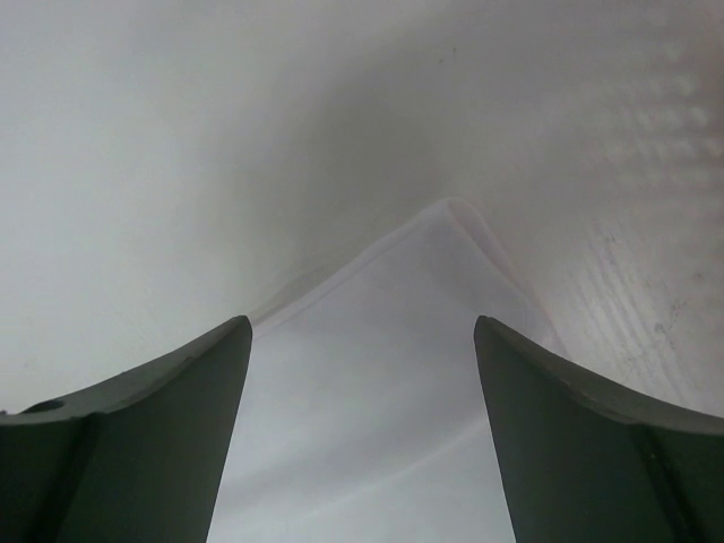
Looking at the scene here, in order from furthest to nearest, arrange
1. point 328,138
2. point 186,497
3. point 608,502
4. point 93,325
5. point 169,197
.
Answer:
1. point 93,325
2. point 169,197
3. point 328,138
4. point 186,497
5. point 608,502

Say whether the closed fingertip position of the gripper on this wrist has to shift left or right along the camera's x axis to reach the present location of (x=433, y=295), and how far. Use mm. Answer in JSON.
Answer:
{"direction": "right", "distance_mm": 29}

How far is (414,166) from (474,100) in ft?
0.097

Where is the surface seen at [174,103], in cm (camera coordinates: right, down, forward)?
(-7.6, -7.1, 17.8)

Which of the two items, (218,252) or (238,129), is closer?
(238,129)

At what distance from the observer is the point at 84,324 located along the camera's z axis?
9.39 inches

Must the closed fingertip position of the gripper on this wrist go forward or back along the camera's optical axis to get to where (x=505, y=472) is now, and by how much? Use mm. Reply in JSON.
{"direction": "back", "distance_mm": 31}

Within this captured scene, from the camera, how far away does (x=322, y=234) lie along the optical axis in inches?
7.04

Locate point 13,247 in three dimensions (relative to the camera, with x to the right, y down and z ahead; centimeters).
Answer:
(-18.8, -1.6, 23.4)

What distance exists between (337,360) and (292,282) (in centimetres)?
4.1

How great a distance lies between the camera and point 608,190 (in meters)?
0.144

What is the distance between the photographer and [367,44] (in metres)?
0.149

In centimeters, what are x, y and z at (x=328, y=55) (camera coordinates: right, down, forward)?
(-1.2, -7.8, 15.4)

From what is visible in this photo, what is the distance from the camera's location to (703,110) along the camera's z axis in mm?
129

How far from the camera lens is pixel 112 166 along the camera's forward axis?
0.197 m

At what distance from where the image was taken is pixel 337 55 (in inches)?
6.03

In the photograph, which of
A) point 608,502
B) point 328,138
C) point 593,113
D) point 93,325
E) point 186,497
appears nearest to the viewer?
point 608,502

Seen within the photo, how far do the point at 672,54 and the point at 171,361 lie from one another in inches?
6.29

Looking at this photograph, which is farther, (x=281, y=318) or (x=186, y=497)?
(x=281, y=318)

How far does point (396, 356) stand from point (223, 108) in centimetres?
12.3

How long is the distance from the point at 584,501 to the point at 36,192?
0.257m

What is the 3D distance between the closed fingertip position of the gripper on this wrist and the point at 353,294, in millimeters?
37

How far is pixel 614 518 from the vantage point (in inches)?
2.71

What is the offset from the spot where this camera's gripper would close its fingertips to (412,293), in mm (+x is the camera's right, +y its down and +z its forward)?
(21, -11, 28)

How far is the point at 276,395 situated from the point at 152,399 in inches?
5.53

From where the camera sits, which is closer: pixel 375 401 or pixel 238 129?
pixel 238 129

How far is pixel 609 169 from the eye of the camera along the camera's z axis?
0.142 m
